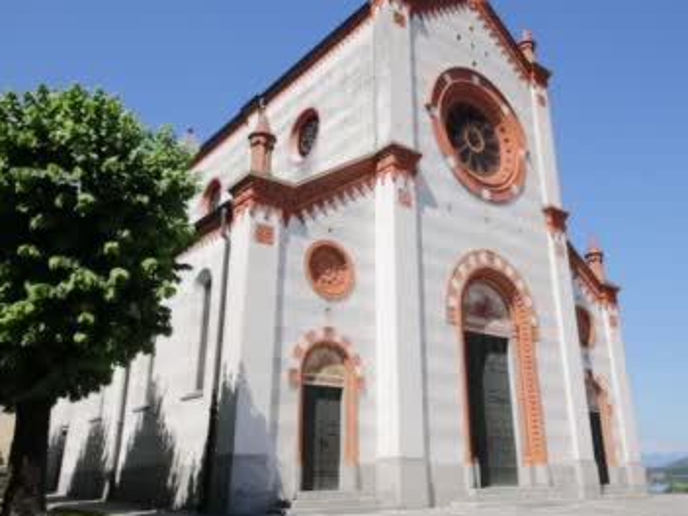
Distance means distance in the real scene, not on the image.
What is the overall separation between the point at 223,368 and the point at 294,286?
9.45 feet

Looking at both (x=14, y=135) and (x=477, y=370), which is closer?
(x=14, y=135)

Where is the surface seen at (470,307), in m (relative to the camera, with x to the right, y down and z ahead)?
(4.37, 1.70, 20.58)

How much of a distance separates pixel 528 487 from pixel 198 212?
20.1 meters

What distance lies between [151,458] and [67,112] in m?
11.8

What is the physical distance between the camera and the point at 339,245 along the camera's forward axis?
59.8 feet

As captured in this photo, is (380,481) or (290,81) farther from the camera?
(290,81)

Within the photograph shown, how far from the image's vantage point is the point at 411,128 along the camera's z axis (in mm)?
20314

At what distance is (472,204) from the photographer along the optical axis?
21571mm

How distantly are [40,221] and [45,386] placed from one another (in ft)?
10.8

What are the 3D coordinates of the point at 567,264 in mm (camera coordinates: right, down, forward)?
(9043, 260, 23823)

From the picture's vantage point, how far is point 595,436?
23.9 meters

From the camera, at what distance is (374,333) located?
18060mm

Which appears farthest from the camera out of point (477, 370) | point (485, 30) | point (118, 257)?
point (485, 30)

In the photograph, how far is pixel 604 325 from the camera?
26.0m

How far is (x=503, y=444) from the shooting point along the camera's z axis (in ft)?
65.7

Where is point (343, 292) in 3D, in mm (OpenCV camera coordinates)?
(0, 990, 17803)

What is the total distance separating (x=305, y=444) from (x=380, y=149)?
30.5 ft

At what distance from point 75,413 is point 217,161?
13.4m

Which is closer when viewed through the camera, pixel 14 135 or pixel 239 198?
pixel 14 135

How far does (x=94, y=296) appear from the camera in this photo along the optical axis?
477 inches

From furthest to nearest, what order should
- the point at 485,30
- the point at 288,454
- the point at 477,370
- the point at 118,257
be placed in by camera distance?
1. the point at 485,30
2. the point at 477,370
3. the point at 288,454
4. the point at 118,257

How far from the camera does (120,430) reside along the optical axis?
74.9 feet
